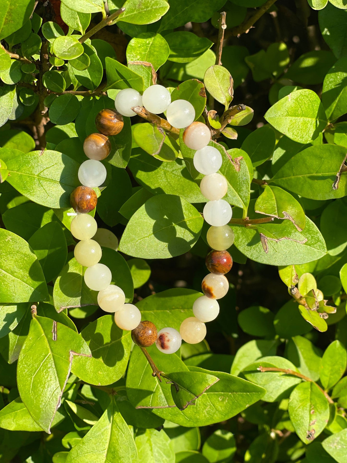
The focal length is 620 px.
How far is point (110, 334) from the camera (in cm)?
19.3
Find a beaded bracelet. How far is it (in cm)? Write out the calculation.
Pixel: (211, 216)
Edges: (144, 92), (166, 353)
Apparent size = √((166 - 144)² + (353 - 92)²) = 262 px
True size ≈ 7.6 cm
Depth = focal length · true size / apparent size = 620 · 7.6 / 262 = 18.0 cm
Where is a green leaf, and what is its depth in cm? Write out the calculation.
Pixel: (46, 367)
Edges: (36, 422), (56, 322)
Apparent size = √((56 - 36)² + (422 - 322)²) = 102 px
True size ≈ 2.8 cm
Depth = focal length · true size / apparent size = 620 · 2.8 / 102 = 17.0 cm
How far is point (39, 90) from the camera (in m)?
0.191
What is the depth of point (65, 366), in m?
0.167
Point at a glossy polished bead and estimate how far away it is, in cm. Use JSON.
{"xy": [217, 212], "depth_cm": 18.1}
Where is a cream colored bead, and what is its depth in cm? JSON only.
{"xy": [88, 253], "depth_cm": 18.2}
